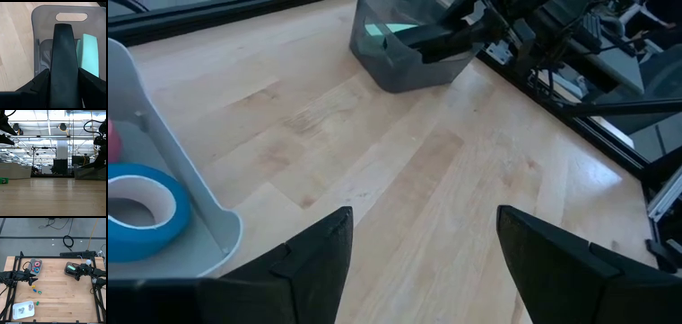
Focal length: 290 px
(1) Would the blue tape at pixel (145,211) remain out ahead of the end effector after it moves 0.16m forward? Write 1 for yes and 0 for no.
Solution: 0
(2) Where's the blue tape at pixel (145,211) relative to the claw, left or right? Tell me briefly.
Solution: left
